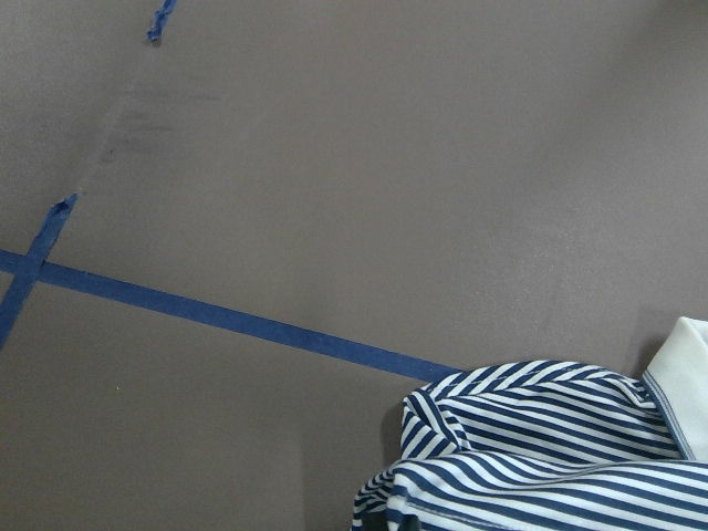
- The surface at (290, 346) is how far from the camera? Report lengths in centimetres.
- roughly 24.7 cm
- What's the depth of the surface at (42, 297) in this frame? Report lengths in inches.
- roughly 9.5 in
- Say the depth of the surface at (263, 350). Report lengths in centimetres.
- roughly 24.5 cm
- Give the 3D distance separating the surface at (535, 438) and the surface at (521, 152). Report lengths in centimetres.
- roughly 16.2 cm
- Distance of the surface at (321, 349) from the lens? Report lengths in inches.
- roughly 9.8 in
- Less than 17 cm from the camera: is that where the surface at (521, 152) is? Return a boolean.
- false
